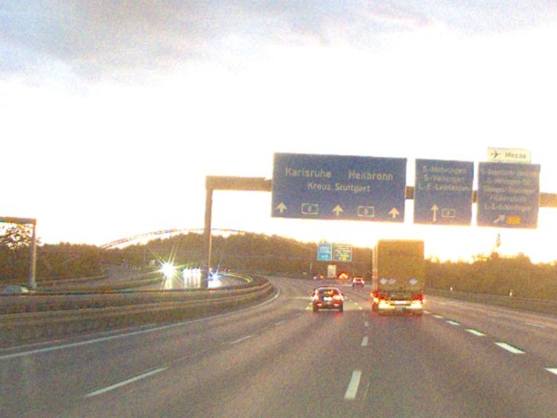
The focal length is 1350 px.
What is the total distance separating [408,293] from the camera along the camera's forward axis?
72245 mm

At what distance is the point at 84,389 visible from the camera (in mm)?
20399

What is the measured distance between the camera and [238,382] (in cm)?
2194

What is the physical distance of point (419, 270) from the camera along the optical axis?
71035 mm

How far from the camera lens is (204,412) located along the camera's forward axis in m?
16.7

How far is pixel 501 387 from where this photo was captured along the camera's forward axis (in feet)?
68.9
